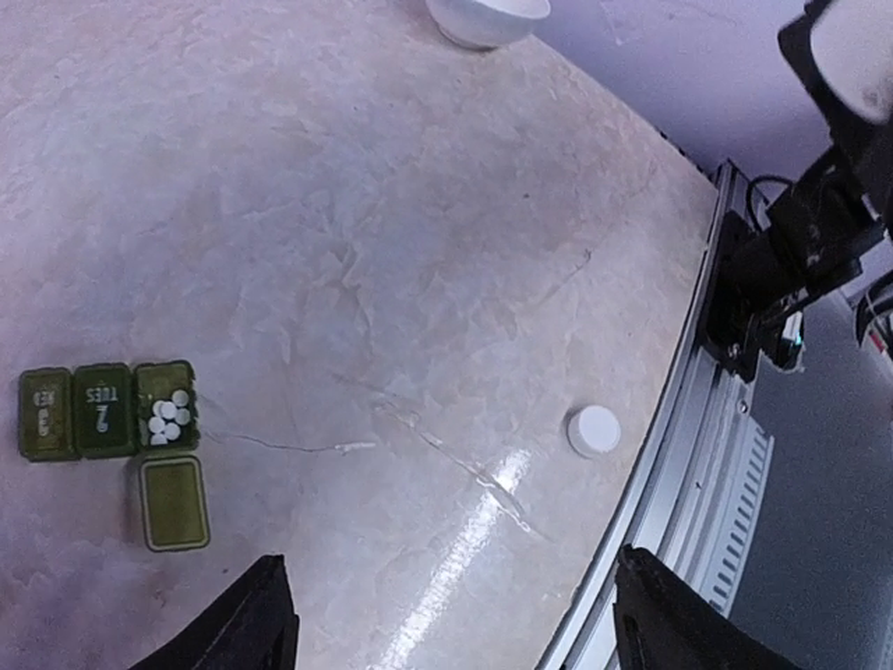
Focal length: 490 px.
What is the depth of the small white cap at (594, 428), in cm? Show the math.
Actual size ≈ 3.0 cm
Endpoints: (594, 406), (594, 455)
Apparent size = 455 - 406 = 49 px
Depth = focal length · actual size / apparent size = 490 · 3.0 / 49 = 30.0 cm
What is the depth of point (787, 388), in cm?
38.5
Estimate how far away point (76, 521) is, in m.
0.170
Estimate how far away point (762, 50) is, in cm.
40.4
